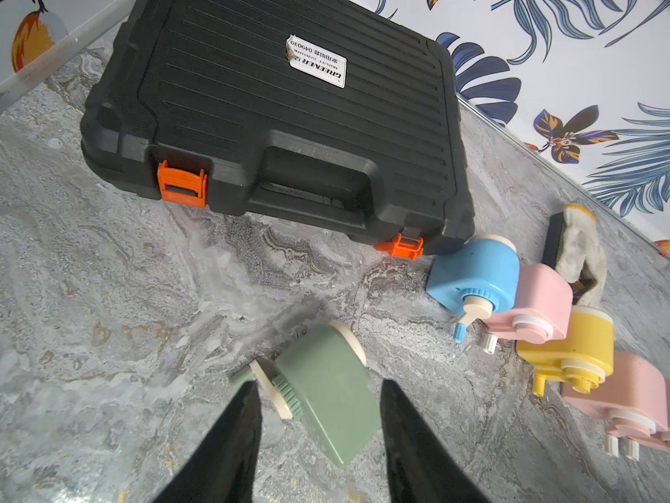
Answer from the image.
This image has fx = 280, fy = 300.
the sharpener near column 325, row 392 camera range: 21.8 centimeters
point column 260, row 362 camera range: 25.7 centimeters
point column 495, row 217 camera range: 44.3 centimeters
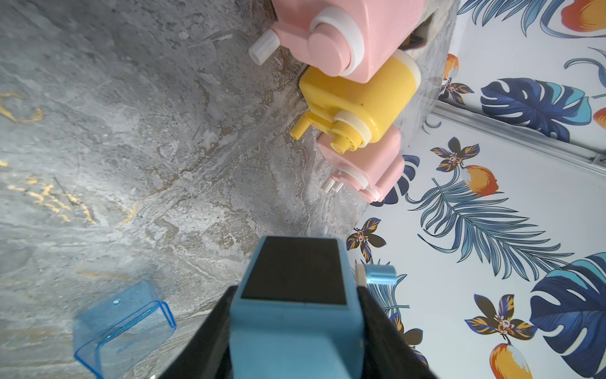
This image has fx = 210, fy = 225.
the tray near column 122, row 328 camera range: 18.6 centimeters
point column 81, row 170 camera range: 11.4 centimeters
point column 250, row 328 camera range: 7.1 centimeters
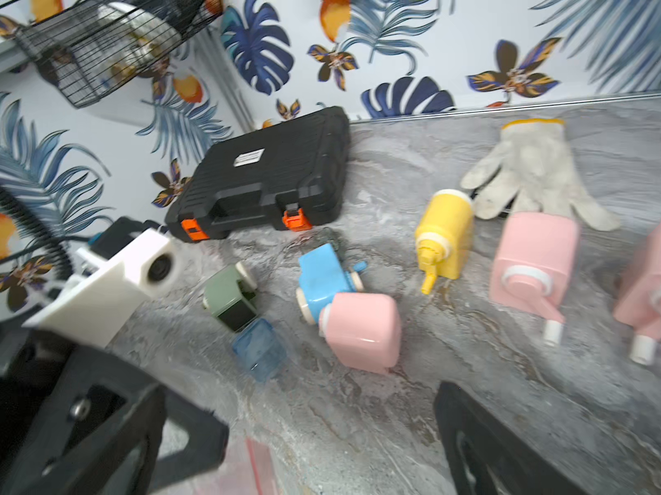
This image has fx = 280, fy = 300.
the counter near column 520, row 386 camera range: 27.9 centimeters
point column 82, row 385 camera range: 12.0 centimeters
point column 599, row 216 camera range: 35.5 centimeters
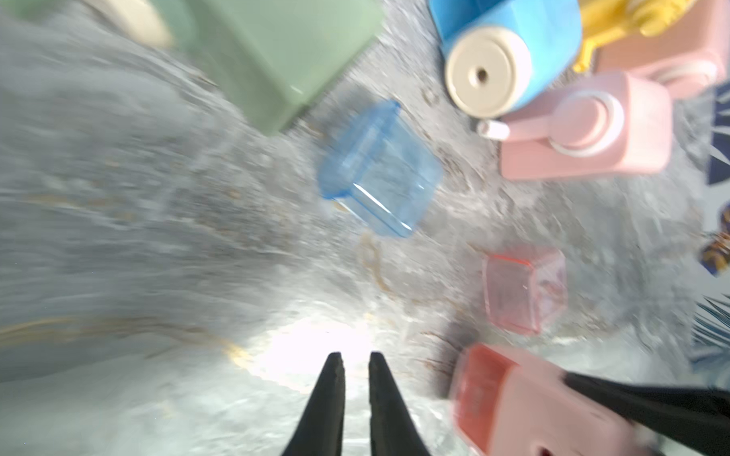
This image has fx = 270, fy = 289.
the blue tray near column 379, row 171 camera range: 13.3 centimeters
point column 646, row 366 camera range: 38.9 centimeters
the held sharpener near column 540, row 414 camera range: 14.6 centimeters
